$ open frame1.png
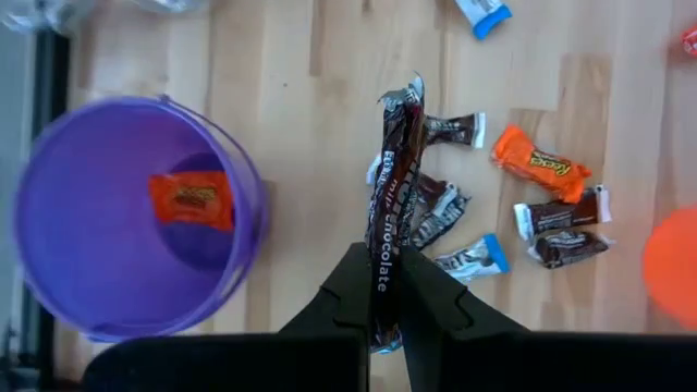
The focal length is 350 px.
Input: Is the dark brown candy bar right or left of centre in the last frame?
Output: right
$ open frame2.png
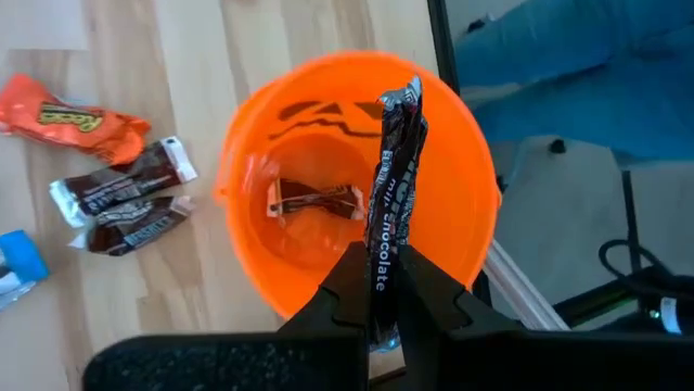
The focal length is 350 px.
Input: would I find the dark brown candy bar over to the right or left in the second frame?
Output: left
